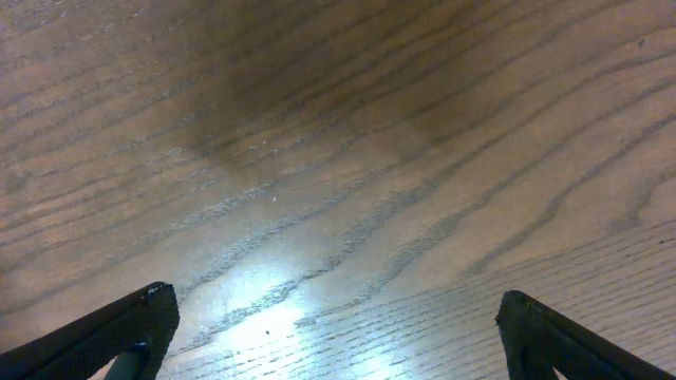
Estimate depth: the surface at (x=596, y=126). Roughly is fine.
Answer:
~141 millimeters.
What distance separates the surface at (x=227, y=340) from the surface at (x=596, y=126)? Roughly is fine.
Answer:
~186 millimeters.
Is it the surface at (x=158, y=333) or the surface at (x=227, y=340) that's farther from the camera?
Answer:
The surface at (x=227, y=340).
